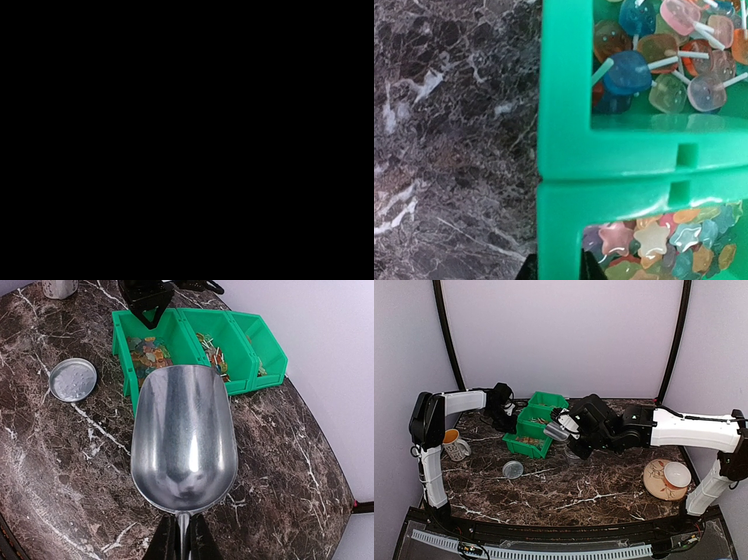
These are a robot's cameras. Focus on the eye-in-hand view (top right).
Of the green bins seen at (565, 133) and the candies seen at (675, 34), the more distant from the viewpoint is the candies.
The distance from the camera to point (432, 229) is 0.131 m.
The Euclidean distance from the green bins seen at (565, 133) to the candies seen at (675, 34) measures 0.105 m.
The straight-line distance between point (388, 163) and point (695, 81) is 0.175 m.
Point (388, 163) sits 0.121 m from the camera.
The distance from the camera to point (716, 214) comes out to 0.137 m.
